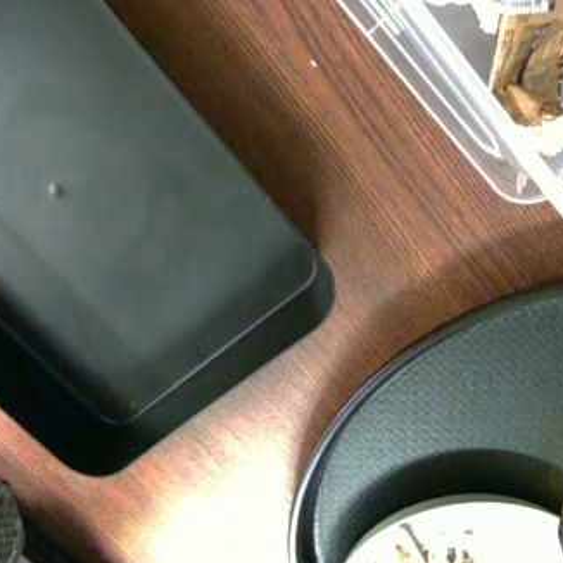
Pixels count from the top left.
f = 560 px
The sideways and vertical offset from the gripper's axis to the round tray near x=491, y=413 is 4.6 inches right and 5.0 inches down.
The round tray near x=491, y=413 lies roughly 10.4 inches from the fingertips.
